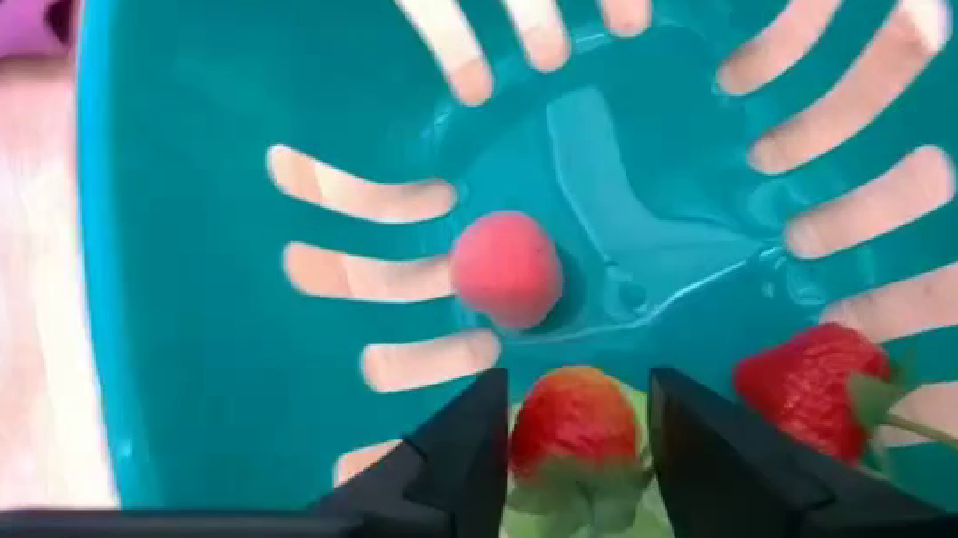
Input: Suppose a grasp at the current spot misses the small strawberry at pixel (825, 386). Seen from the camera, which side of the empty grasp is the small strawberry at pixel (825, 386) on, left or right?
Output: right
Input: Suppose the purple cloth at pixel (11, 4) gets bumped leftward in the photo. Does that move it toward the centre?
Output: no
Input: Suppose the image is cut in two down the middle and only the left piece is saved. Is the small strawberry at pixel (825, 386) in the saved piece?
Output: no
